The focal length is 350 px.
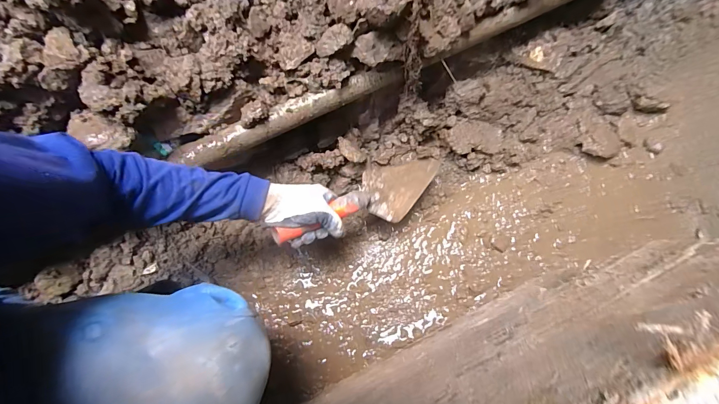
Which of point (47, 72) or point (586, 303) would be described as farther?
point (47, 72)

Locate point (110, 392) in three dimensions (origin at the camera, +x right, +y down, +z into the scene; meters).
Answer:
(-0.202, 0.154, 0.284)

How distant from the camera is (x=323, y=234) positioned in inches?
21.67

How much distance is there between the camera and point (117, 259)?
2.076 feet

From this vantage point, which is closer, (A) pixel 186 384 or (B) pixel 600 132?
(A) pixel 186 384

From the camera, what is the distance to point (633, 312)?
0.297 meters

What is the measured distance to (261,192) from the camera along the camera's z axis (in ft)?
1.592

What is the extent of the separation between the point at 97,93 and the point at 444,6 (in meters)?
0.536

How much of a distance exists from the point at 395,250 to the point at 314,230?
23.2 centimetres

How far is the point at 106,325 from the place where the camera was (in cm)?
32.0

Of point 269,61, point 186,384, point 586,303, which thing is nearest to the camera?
point 186,384

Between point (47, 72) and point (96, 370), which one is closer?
point (96, 370)

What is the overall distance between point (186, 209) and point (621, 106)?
882 mm

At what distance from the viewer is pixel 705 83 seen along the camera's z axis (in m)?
0.821

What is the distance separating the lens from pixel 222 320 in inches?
12.71

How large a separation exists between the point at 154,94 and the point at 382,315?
53.7 cm

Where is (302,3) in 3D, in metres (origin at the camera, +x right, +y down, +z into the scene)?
(-0.090, -0.316, 0.557)

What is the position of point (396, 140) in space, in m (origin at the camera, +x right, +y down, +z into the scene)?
(0.078, -0.133, 0.749)

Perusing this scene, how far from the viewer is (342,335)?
26.64 inches

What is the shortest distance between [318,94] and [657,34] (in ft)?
2.703

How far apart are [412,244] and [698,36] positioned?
847 millimetres

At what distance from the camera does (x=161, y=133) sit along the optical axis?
54.0 centimetres

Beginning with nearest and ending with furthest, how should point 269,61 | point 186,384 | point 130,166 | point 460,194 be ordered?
point 186,384 < point 130,166 < point 269,61 < point 460,194
